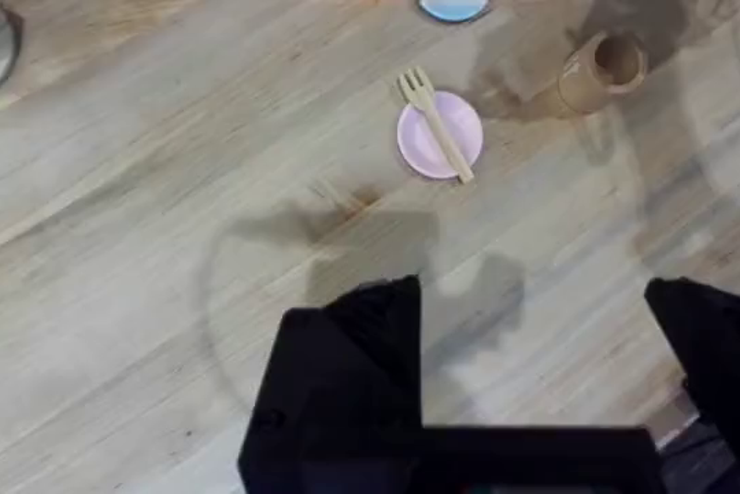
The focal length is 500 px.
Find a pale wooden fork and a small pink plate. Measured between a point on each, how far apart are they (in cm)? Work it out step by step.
Pale wooden fork: at (417, 88), depth ≈ 45.5 cm
Small pink plate: at (420, 148), depth ≈ 45.5 cm
Offset across the image ≈ 5.5 cm
Depth offset = 45.5 − 45.5 = 0.0 cm
Distance = √(offset across the image² + depth offset²) = √(5.5² + 0.0²) = 5.5 cm
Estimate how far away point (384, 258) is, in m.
0.45
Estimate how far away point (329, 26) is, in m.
0.45
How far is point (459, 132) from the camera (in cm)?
46.2
